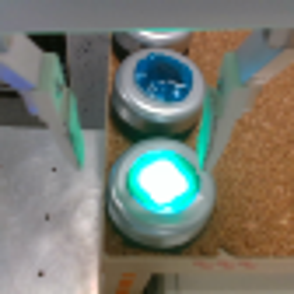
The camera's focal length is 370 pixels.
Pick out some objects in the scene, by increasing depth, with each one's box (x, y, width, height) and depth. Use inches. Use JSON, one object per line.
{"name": "round silver button", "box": [108, 136, 106, 112], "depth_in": 8.6}
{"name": "round silver button", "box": [112, 49, 94, 84], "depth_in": 10.4}
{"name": "round silver button", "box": [116, 32, 76, 20], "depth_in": 11.8}

